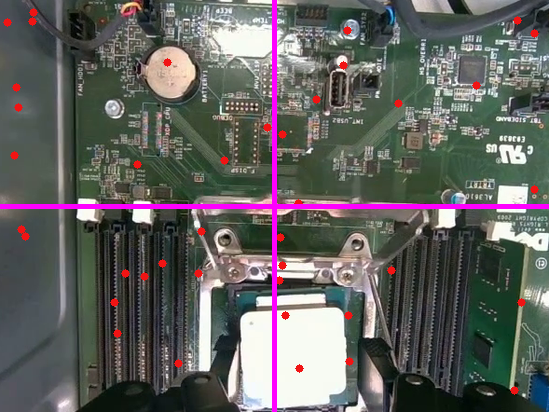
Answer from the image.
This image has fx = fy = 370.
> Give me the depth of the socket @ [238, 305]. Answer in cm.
about 15.4 cm
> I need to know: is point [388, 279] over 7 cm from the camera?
yes
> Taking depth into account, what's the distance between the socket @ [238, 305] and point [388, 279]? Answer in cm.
about 6.5 cm
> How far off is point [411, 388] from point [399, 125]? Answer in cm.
about 10.2 cm
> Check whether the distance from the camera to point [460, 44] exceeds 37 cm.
no
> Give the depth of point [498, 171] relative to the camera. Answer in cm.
about 15.7 cm
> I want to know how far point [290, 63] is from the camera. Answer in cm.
about 15.1 cm
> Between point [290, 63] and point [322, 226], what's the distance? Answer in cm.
about 6.9 cm
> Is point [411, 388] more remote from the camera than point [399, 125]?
no
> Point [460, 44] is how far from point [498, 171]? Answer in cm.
about 5.6 cm
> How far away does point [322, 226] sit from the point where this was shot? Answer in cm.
about 15.8 cm
